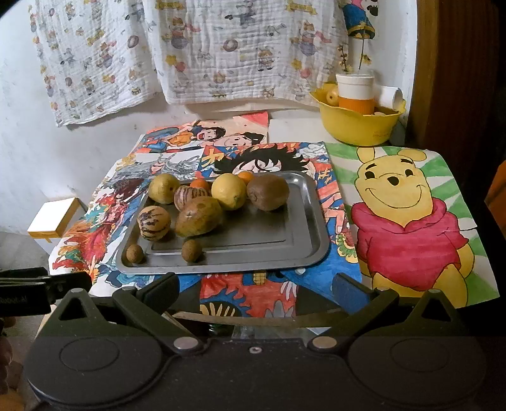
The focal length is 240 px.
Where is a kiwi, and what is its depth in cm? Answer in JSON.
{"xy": [267, 192], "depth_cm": 33.4}
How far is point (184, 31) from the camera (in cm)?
41.1
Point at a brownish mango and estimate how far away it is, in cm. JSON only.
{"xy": [198, 220], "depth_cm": 31.4}
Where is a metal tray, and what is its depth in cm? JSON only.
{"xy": [284, 234], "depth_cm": 32.4}
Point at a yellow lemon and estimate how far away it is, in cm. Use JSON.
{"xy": [228, 191], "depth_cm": 34.3}
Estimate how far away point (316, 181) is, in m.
0.391
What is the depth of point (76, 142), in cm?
69.6
